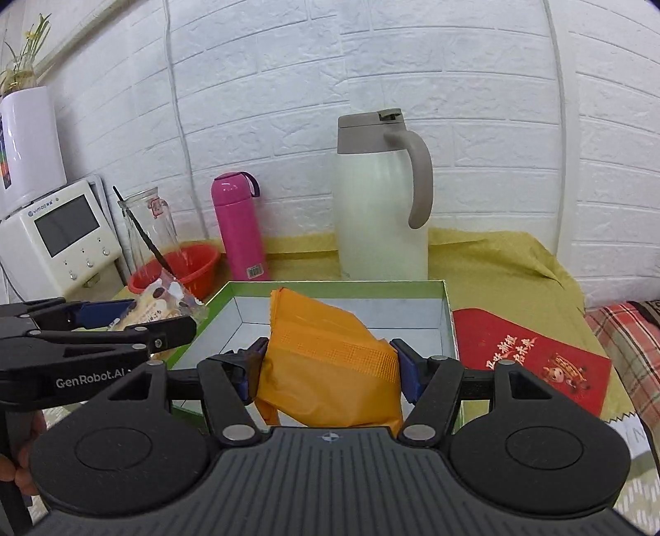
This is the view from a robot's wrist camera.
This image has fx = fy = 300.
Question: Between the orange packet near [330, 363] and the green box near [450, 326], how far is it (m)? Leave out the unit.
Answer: 0.195

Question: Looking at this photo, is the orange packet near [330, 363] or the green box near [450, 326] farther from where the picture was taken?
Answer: green box

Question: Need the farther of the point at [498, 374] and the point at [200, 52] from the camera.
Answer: point at [200, 52]

